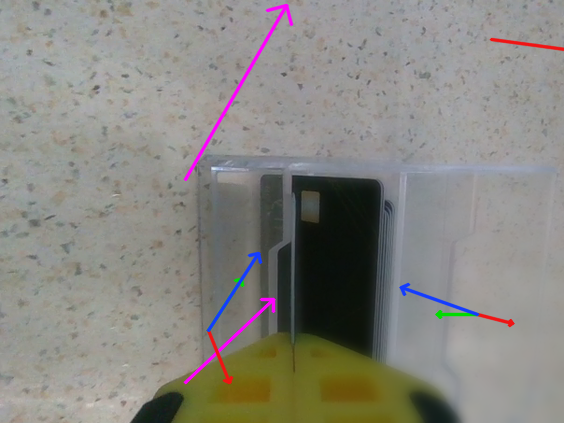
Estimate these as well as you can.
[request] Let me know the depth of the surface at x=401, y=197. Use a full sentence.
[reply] The depth of the surface at x=401, y=197 is 7.1 inches.
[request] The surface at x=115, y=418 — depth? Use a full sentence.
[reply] The z-distance from the camera to the surface at x=115, y=418 is 5.6 inches.
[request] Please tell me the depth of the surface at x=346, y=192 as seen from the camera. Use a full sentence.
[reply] Looking through the camera, the surface at x=346, y=192 is about 4.1 inches away.
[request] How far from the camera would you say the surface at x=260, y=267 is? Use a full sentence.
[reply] The camera is separated from the surface at x=260, y=267 by 6.2 inches.
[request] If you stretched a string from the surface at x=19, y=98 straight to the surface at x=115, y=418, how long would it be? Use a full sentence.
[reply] Between the surface at x=19, y=98 and the surface at x=115, y=418, the distance is 4.8 inches.
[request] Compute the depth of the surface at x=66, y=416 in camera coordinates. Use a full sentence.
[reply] Looking through the camera, the surface at x=66, y=416 is about 5.4 inches away.
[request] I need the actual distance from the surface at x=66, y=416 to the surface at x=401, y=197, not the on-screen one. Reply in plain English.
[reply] Straight-line distance, the surface at x=66, y=416 to the surface at x=401, y=197: 6.7 inches.
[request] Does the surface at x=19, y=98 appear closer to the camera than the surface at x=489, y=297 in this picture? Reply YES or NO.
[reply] YES.
